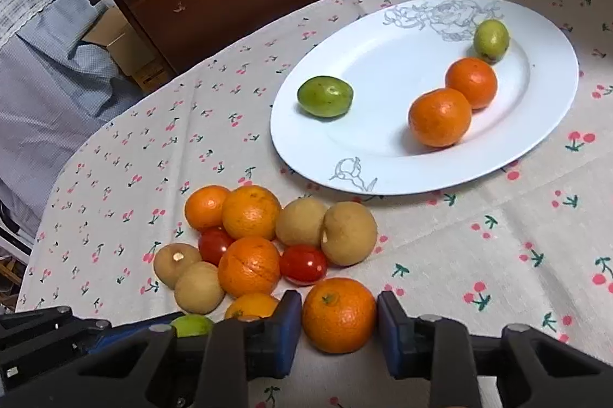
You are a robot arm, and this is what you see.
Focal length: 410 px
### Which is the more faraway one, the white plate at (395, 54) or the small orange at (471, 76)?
the white plate

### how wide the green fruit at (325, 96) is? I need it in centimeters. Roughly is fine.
about 4cm

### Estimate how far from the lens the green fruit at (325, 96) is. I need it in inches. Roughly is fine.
about 10in

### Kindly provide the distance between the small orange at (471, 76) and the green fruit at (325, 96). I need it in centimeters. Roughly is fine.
about 9cm

